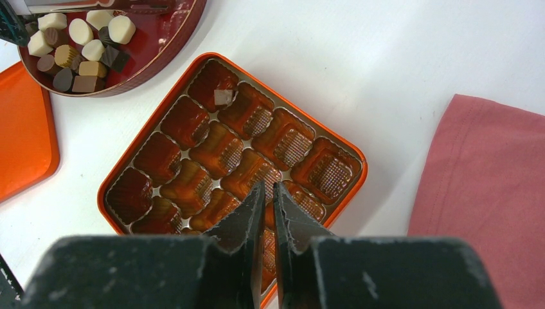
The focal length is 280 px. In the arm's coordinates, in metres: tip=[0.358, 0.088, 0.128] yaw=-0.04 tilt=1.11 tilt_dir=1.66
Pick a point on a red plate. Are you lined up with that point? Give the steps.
Red plate: at (165, 30)
Where the gripper would land if lowered vertically: (301, 198)
Gap right in the picture ≈ -0.161 m
Gap up in the picture ≈ 0.207 m
Picture right, in the arm's axes = (cos(yaw), sin(yaw)) = (cos(-0.04), sin(-0.04)) = (0.999, -0.040)
Picture up, in the arm's axes = (-sin(yaw), cos(yaw)) = (0.040, 0.999)
Move = gap right · picture right + gap up · picture up = -0.161 · (0.999, -0.040) + 0.207 · (0.040, 0.999) = (-0.153, 0.213) m
Goal = tip + move = (0.358, 0.088) + (-0.153, 0.213) = (0.205, 0.301) m
Distance to move = √((-0.153)² + 0.213²) = 0.262 m
Lined up (within 0.02 m)? 0.262 ≥ 0.02, so no
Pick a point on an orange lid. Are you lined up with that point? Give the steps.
Orange lid: at (29, 147)
Where the gripper would land if lowered vertically: (301, 198)
Gap right in the picture ≈ -0.365 m
Gap up in the picture ≈ 0.074 m
Picture right, in the arm's axes = (cos(yaw), sin(yaw)) = (cos(-0.04), sin(-0.04)) = (0.999, -0.040)
Picture up, in the arm's axes = (-sin(yaw), cos(yaw)) = (0.040, 0.999)
Move = gap right · picture right + gap up · picture up = -0.365 · (0.999, -0.040) + 0.074 · (0.040, 0.999) = (-0.362, 0.089) m
Goal = tip + move = (0.358, 0.088) + (-0.362, 0.089) = (-0.004, 0.177) m
Distance to move = √((-0.362)² + 0.089²) = 0.373 m
Lined up (within 0.02 m)? 0.373 ≥ 0.02, so no
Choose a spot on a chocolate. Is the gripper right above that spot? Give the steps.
Chocolate: at (114, 58)
Where the gripper would land if lowered vertically: (301, 198)
Gap right in the picture ≈ -0.222 m
Gap up in the picture ≈ 0.172 m
Picture right, in the arm's axes = (cos(yaw), sin(yaw)) = (cos(-0.04), sin(-0.04)) = (0.999, -0.040)
Picture up, in the arm's axes = (-sin(yaw), cos(yaw)) = (0.040, 0.999)
Move = gap right · picture right + gap up · picture up = -0.222 · (0.999, -0.040) + 0.172 · (0.040, 0.999) = (-0.215, 0.181) m
Goal = tip + move = (0.358, 0.088) + (-0.215, 0.181) = (0.143, 0.269) m
Distance to move = √((-0.215)² + 0.181²) = 0.281 m
Lined up (within 0.02 m)? 0.281 ≥ 0.02, so no
